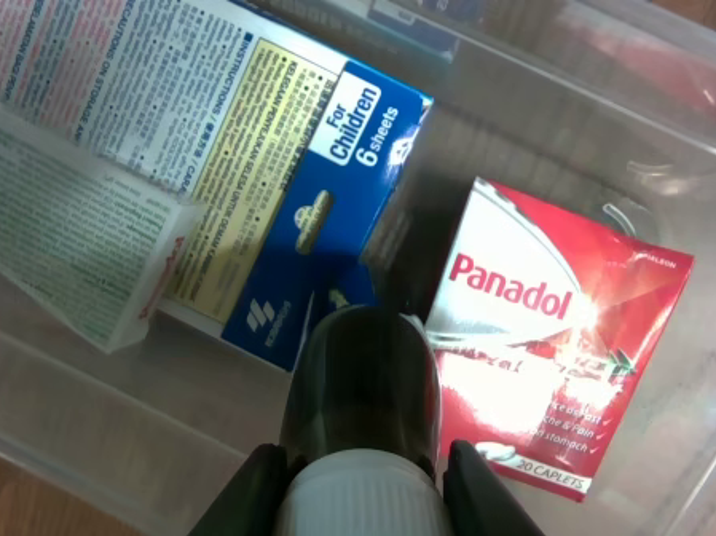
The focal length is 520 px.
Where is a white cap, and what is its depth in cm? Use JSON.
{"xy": [362, 524], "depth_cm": 6.6}
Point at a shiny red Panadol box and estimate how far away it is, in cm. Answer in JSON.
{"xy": [557, 297], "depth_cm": 14.9}
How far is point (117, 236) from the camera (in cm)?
14.6
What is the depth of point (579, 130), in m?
0.181
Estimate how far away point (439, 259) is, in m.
0.192
